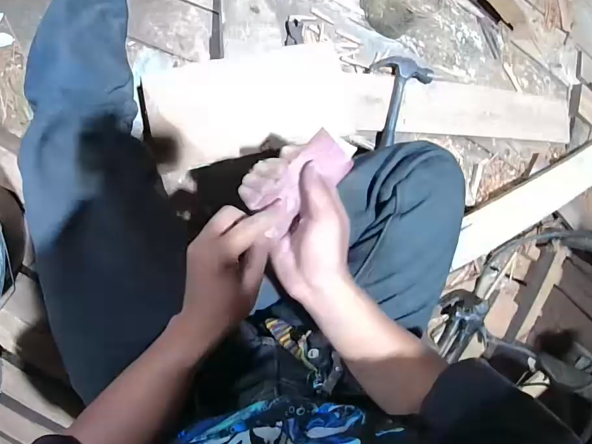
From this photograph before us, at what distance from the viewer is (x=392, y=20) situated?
70.1cm

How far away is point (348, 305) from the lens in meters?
0.361

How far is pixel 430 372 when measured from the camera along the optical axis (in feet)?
1.265

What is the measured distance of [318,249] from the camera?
0.347 m

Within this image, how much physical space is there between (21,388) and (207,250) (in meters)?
0.521

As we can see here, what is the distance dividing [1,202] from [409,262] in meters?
0.583

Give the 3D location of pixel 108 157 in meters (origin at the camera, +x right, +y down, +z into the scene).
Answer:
(-0.182, -0.060, 0.355)

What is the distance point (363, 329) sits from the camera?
371 millimetres

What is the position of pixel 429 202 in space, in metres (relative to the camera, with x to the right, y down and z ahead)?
(0.165, -0.021, 0.474)

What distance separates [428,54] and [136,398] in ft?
2.601

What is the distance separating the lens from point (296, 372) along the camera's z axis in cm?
45.5

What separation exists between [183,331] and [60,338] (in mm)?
173

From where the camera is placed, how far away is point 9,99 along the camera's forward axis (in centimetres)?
58.1

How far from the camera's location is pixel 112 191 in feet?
1.158

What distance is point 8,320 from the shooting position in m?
0.518

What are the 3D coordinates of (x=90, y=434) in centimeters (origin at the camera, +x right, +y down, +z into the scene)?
(-19.4, 22.0, 32.0)

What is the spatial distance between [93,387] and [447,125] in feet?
2.511
